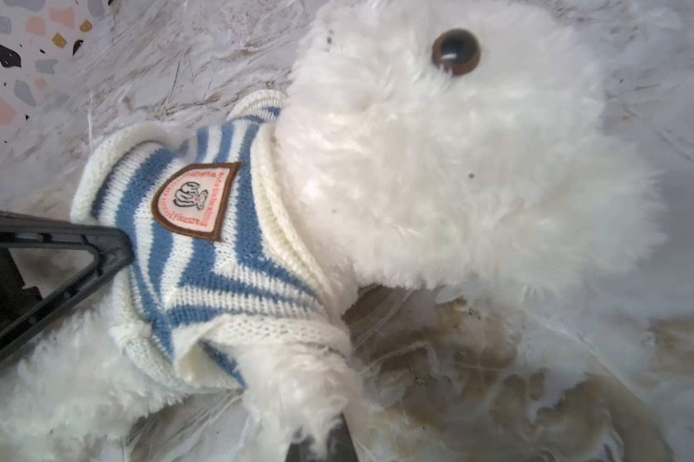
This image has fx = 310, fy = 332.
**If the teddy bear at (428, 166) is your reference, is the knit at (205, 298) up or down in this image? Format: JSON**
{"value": "down"}

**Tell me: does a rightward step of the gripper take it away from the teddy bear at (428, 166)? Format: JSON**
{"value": false}

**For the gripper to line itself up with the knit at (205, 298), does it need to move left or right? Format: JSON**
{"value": "left"}

